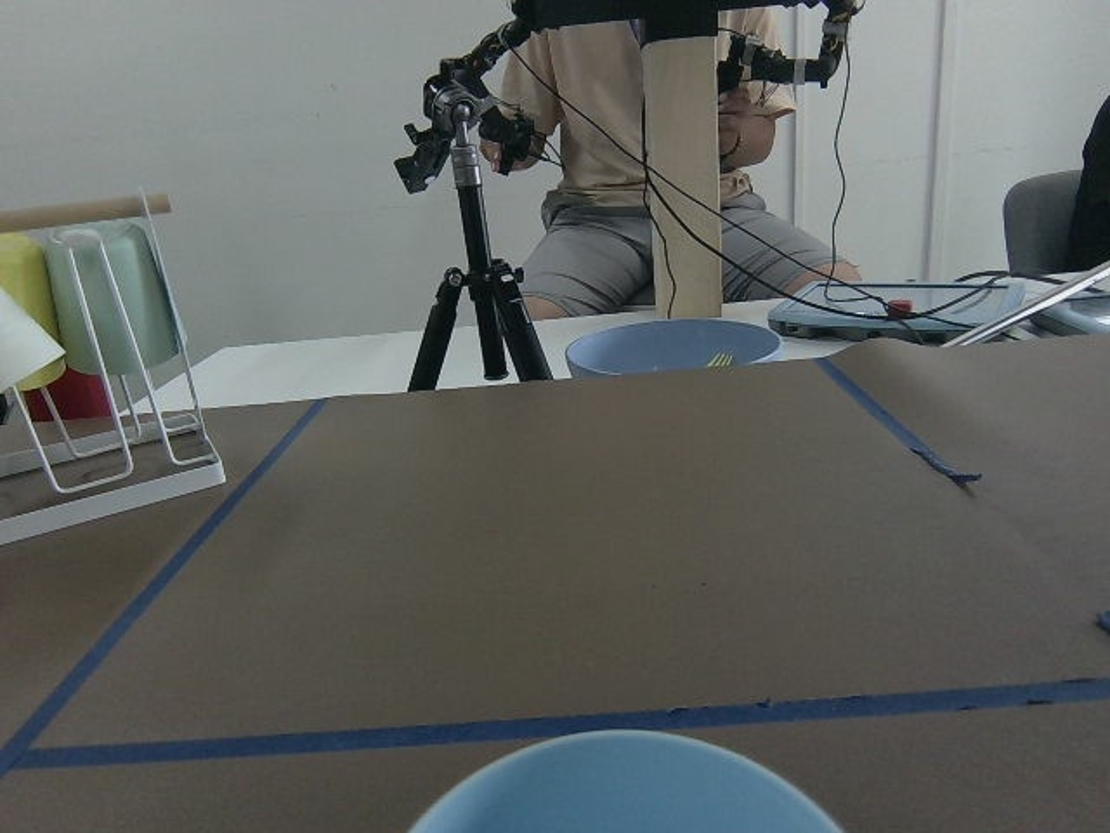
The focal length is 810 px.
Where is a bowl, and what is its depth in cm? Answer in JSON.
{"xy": [668, 342], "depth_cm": 81.8}
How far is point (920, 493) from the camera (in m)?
0.410
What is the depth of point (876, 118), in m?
2.370
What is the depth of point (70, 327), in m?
0.489
